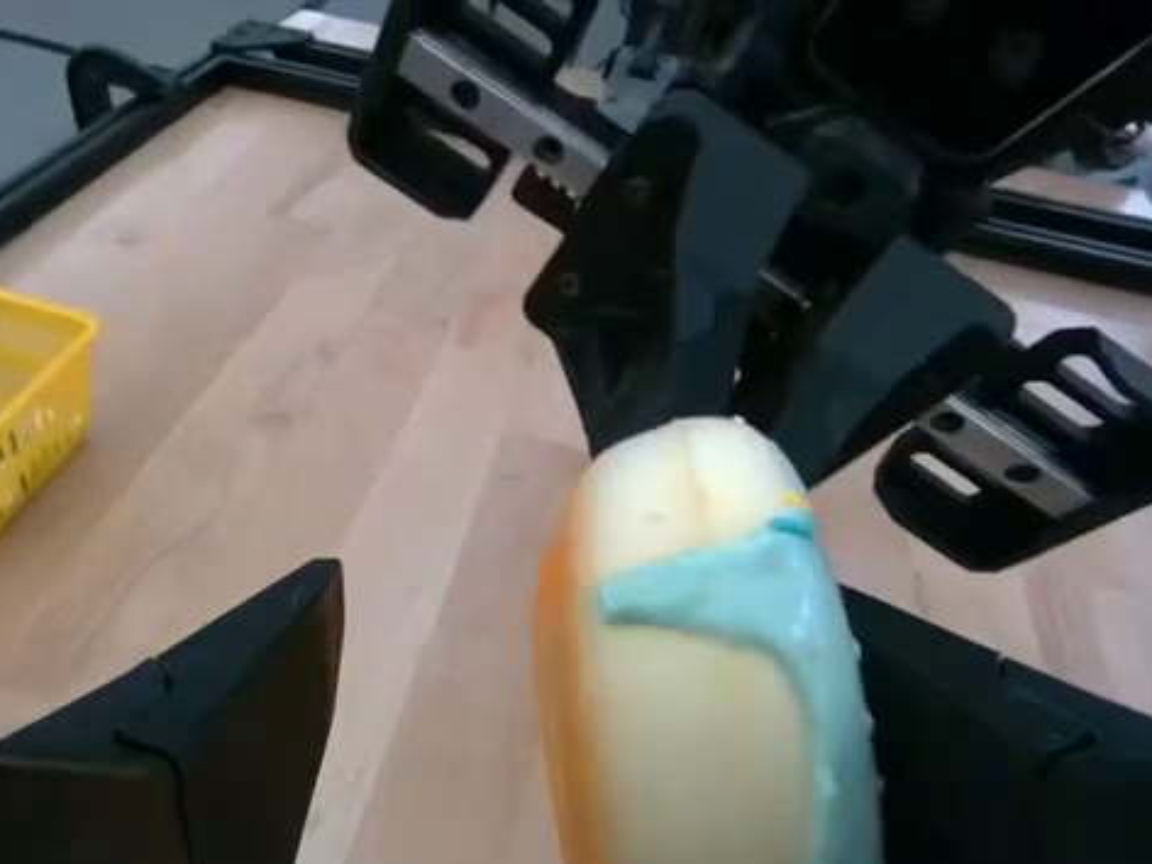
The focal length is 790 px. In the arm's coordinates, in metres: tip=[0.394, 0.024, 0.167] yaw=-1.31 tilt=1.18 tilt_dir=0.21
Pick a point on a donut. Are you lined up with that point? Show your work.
Donut: at (706, 648)
Where the gripper would land, going straight down: below the picture
Error right in the picture: about 0.010 m
Error up in the picture: about -0.025 m, after correcting for the viewing angle (in raw pixels, the point is above the landing spot)
Picture right, in the arm's axes = (cos(yaw), sin(yaw)) = (cos(-1.31), sin(-1.31)) = (0.258, -0.966)
Picture up, in the arm's axes = (-sin(yaw), cos(yaw)) = (0.966, 0.258)
Move = error right * picture right + error up * picture up = 0.010 * (0.258, -0.966) + (-0.025) * (0.966, 0.258) = (-0.022, -0.016) m
Target = tip + move = (0.394, 0.024) + (-0.022, -0.016) = (0.372, 0.008) m
Length of the move = sqrt((-0.022)^2 + (-0.016)^2) = 0.027 m
Lined up (within 0.02 m)? 0.027 >= 0.02, so no
